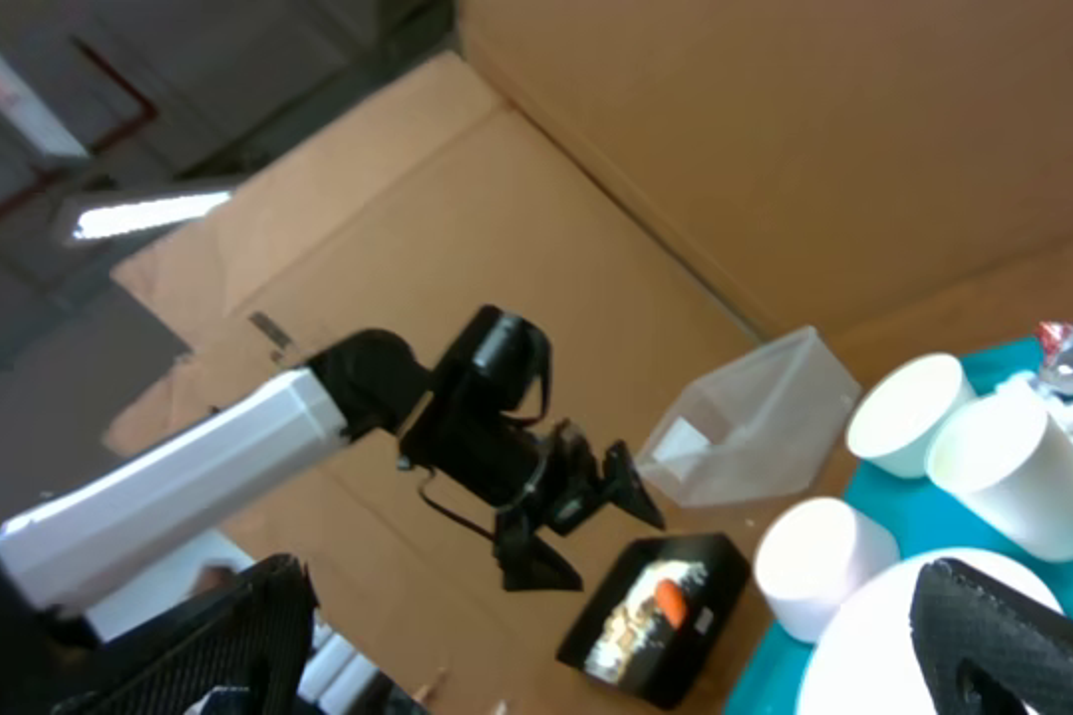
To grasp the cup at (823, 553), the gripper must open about 3.9in.
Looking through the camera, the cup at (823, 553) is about 19.3in away.
